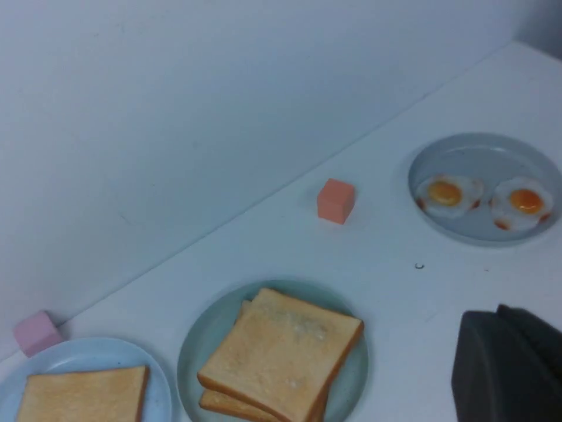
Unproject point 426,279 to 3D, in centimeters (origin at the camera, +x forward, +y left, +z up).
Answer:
(58.7, -16.2, -7.7)

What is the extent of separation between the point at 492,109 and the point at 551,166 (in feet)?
0.484

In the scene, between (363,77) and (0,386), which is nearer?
(0,386)

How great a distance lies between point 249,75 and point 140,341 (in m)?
0.303

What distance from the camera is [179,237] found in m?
0.641

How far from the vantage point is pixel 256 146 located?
2.091 ft

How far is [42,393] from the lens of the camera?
48.8 centimetres

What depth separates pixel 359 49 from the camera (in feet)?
2.149

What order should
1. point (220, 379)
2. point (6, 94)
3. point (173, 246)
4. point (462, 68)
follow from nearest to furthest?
1. point (6, 94)
2. point (220, 379)
3. point (173, 246)
4. point (462, 68)

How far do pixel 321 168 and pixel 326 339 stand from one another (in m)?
0.300

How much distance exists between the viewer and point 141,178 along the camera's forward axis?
1.810 ft

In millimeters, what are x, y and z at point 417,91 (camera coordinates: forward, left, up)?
(796, -205, 180)

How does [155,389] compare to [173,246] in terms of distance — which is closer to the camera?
[155,389]

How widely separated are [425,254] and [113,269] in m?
0.359

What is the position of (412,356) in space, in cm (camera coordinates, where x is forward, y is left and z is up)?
(52.5, -13.1, -14.5)

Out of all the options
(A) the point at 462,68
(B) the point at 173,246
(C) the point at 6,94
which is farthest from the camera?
(A) the point at 462,68

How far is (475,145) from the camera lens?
2.390 feet

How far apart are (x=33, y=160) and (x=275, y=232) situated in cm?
28.7

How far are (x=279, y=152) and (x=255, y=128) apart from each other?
0.063m

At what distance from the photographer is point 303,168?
0.721 metres

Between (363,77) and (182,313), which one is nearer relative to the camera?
(182,313)

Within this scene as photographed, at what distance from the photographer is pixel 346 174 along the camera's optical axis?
0.715 m

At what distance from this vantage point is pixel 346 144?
754mm
